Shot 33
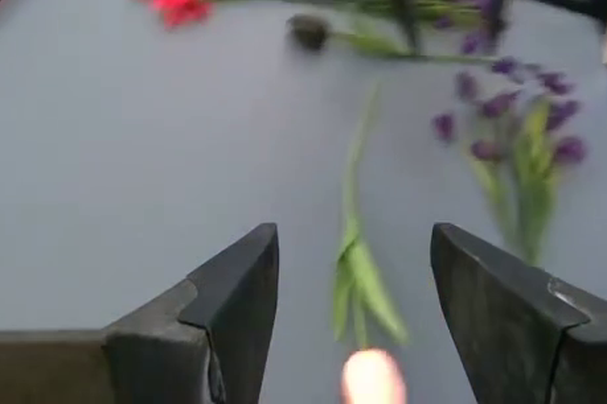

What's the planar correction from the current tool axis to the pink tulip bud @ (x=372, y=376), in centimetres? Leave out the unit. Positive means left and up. (-2.7, -17.4)
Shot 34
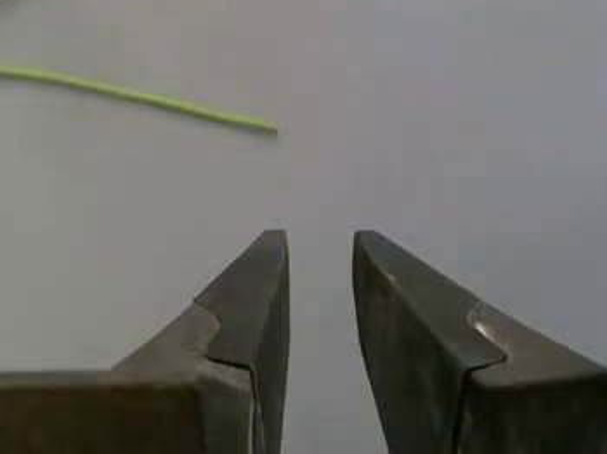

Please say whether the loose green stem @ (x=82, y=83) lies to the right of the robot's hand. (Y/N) N
